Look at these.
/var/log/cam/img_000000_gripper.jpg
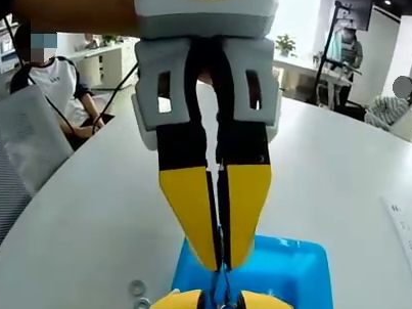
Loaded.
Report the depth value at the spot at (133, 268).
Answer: Approx. 183 millimeters
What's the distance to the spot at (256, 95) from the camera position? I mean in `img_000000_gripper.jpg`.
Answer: Approx. 111 millimeters
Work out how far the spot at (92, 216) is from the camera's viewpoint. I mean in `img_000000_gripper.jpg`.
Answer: Approx. 234 millimeters
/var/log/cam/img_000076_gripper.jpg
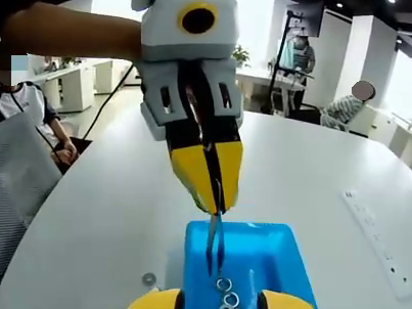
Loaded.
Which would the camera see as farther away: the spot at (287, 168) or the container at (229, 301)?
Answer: The spot at (287, 168)
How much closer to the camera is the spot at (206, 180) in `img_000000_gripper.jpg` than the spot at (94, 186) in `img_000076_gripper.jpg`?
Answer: 254 millimeters
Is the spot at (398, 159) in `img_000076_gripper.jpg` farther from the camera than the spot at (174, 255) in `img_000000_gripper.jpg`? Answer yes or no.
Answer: Yes
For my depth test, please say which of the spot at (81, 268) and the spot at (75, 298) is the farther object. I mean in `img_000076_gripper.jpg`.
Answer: The spot at (81, 268)
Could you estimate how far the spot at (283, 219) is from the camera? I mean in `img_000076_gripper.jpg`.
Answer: Approx. 315 millimeters
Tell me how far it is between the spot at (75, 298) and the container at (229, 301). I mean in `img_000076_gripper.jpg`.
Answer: Approx. 175 millimeters
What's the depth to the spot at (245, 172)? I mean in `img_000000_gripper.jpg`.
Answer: Approx. 94 millimeters
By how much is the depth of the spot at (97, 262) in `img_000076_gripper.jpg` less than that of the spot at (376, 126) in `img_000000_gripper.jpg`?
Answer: 1301 millimeters
